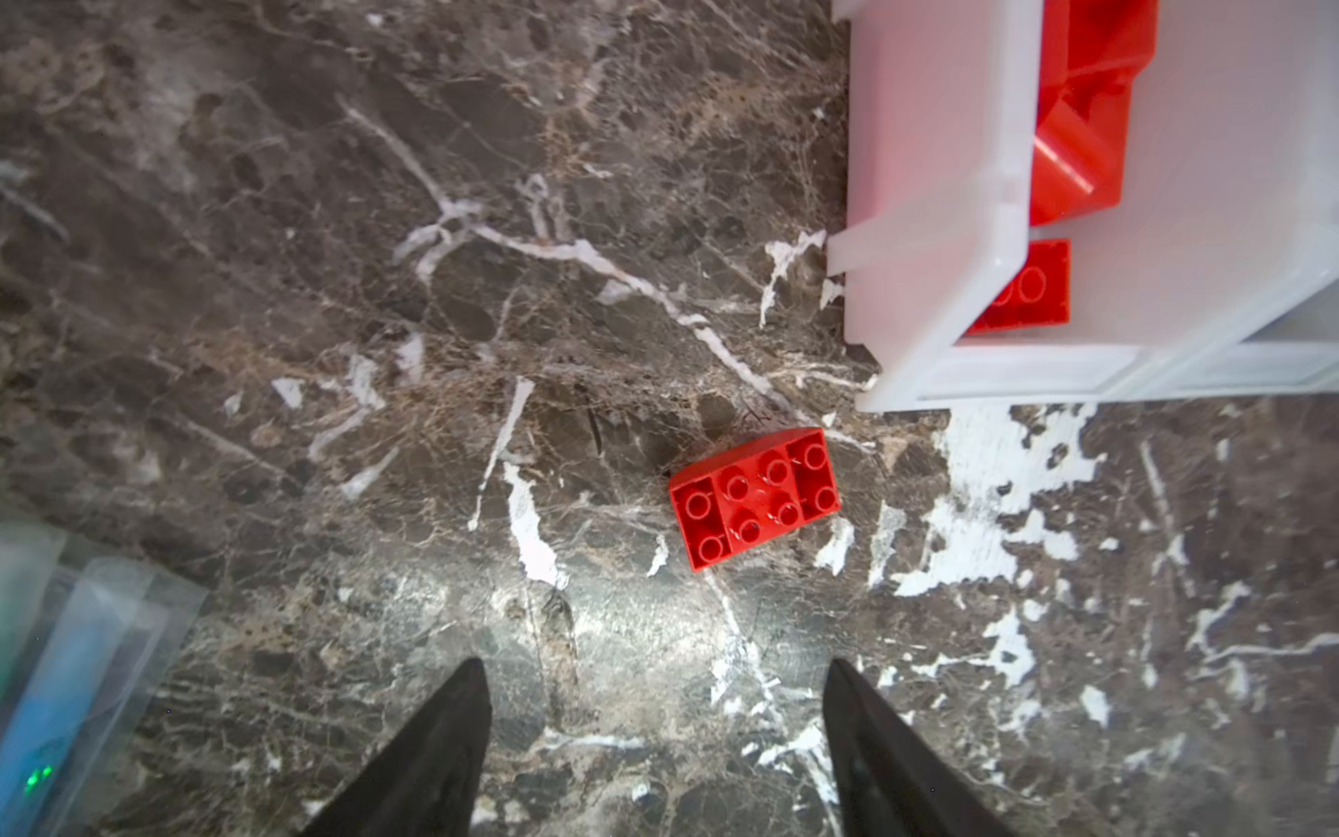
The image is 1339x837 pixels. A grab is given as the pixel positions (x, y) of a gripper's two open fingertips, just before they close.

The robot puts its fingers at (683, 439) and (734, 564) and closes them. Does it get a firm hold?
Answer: Yes

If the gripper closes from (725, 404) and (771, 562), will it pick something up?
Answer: Yes

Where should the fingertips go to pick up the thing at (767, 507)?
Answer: [[725, 420], [762, 552]]

